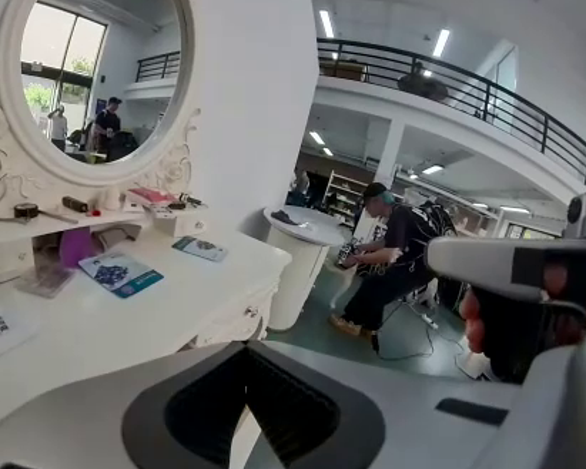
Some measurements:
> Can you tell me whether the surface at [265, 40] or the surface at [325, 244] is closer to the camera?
surface at [265, 40]
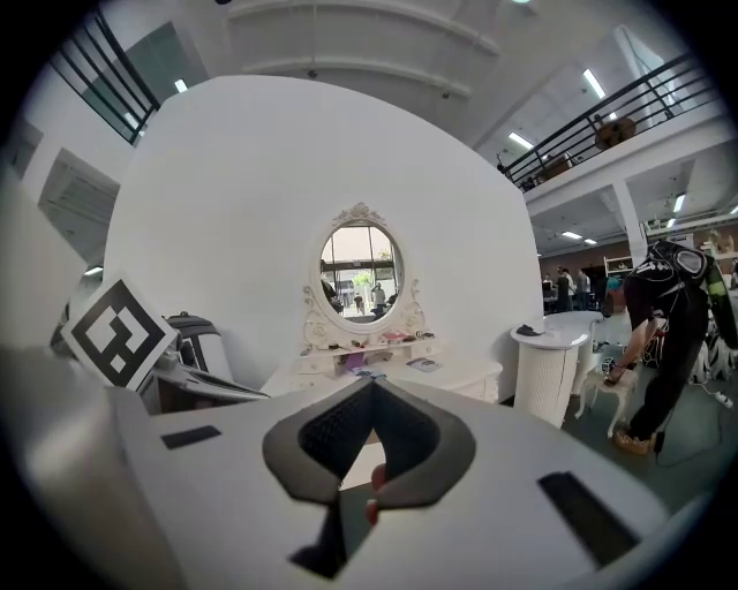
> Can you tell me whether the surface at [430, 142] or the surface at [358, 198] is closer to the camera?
surface at [358, 198]
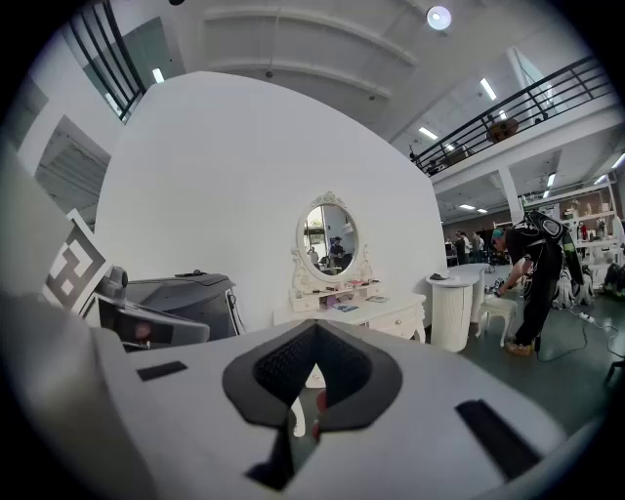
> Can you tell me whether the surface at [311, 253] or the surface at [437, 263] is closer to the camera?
surface at [311, 253]
